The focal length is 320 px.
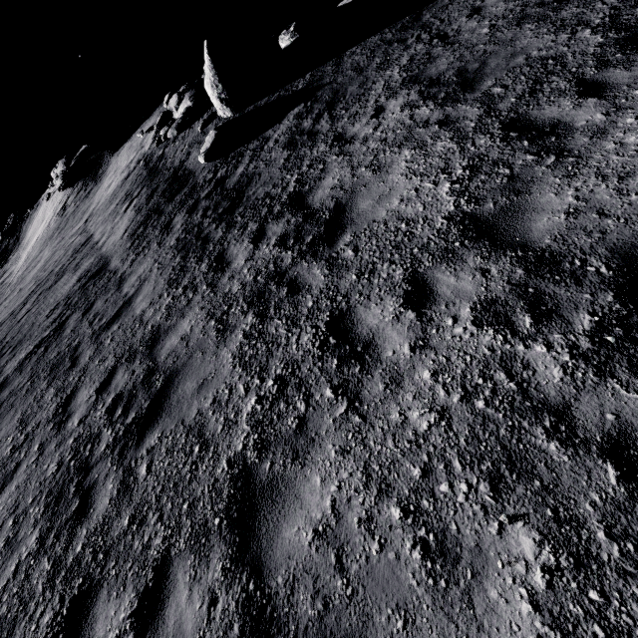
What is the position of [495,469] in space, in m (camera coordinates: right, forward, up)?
(1.32, 2.38, -1.12)

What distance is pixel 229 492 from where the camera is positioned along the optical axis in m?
3.33

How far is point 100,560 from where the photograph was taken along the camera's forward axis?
3.57 m

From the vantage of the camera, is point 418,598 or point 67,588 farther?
point 67,588

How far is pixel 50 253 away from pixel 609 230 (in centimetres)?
2119

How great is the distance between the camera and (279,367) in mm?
4113

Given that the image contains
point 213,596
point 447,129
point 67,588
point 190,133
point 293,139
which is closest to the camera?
point 213,596

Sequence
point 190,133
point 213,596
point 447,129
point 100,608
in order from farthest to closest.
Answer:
point 190,133 > point 447,129 > point 100,608 > point 213,596

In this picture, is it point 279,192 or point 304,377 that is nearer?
point 304,377

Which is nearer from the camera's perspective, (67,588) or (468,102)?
(67,588)

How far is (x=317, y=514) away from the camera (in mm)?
2787

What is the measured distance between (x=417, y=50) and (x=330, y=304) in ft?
28.0

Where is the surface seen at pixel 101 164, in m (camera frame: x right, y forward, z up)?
(-14.93, 21.86, 10.55)

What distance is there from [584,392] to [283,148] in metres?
9.02

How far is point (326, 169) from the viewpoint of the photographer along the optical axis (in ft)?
23.3

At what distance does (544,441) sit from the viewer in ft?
7.67

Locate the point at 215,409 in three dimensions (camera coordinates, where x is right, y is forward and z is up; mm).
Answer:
(-1357, 4195, -1186)

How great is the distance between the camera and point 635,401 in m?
2.23

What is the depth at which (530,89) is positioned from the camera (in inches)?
205

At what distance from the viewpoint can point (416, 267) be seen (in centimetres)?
407

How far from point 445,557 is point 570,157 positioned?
4.67 metres

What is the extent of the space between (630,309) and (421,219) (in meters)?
2.62

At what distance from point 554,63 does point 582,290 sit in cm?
498
